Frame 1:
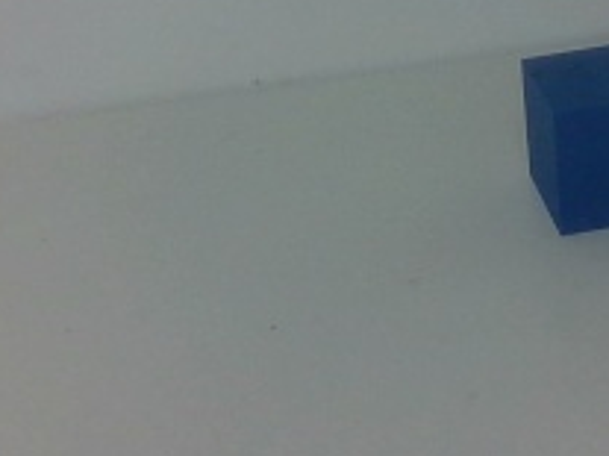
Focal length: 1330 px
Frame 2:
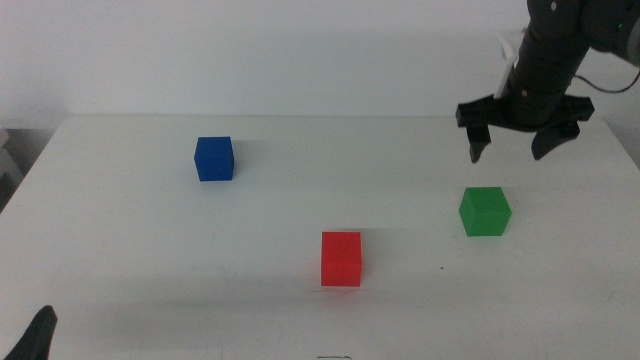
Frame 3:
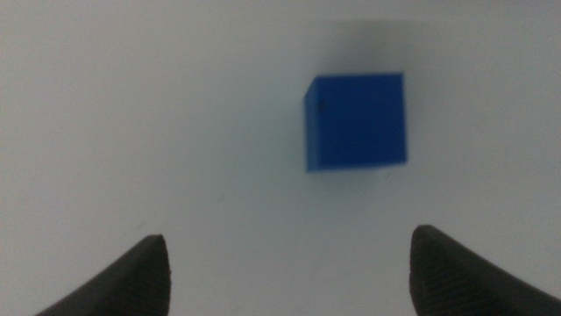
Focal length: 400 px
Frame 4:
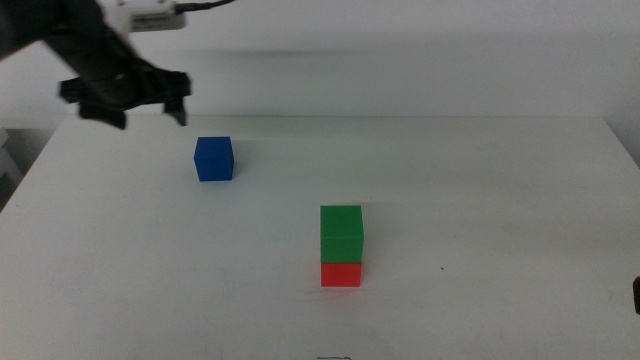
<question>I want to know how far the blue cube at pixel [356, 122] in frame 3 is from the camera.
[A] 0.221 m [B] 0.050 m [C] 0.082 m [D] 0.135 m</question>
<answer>[A] 0.221 m</answer>
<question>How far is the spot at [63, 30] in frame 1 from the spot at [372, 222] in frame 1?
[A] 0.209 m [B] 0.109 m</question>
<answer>[A] 0.209 m</answer>
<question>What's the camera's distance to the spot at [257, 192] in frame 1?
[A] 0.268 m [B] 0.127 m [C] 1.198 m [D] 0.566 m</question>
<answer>[D] 0.566 m</answer>
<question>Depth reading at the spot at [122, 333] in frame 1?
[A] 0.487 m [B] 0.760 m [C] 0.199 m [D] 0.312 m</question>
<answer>[A] 0.487 m</answer>
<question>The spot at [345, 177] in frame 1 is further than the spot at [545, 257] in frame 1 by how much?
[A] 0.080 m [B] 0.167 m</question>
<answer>[A] 0.080 m</answer>
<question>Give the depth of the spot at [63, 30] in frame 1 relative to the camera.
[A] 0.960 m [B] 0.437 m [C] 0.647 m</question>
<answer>[C] 0.647 m</answer>
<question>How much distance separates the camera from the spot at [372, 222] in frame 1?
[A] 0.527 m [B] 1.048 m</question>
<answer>[A] 0.527 m</answer>
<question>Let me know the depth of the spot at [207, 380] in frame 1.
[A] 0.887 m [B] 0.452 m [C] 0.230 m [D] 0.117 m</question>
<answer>[B] 0.452 m</answer>
